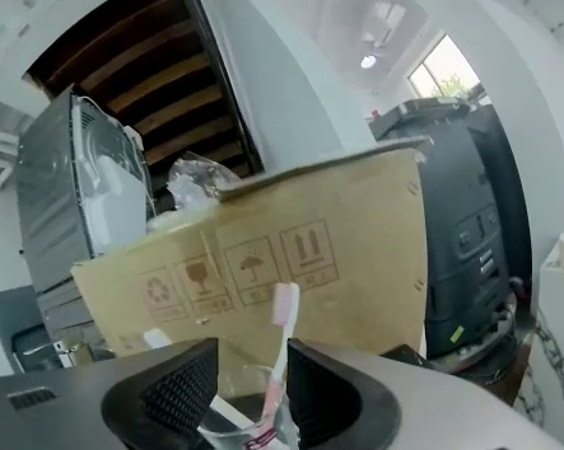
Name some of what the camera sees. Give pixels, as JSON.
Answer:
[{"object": "cup", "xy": [253, 431]}]

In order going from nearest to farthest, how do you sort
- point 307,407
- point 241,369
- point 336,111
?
point 307,407 → point 241,369 → point 336,111

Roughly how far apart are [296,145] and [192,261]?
0.757 metres

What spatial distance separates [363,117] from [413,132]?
283 millimetres

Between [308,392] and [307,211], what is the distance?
15.4 cm

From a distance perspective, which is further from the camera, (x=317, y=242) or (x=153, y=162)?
(x=153, y=162)

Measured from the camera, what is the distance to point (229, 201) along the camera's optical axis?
0.190m

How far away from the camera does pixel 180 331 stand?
0.204 metres

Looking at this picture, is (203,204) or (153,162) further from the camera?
(153,162)

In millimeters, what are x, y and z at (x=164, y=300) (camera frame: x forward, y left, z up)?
(198, 142, -92)

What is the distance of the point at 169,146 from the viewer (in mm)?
1560

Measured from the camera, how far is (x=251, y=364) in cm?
21.7

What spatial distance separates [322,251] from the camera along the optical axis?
0.203 metres

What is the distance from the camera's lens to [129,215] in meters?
0.651

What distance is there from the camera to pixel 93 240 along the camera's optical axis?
1.539 feet

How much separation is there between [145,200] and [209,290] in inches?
34.34

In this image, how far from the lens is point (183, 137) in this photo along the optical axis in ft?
5.165

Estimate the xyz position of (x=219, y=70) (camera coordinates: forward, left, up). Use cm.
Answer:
(123.8, 44.4, 121.3)
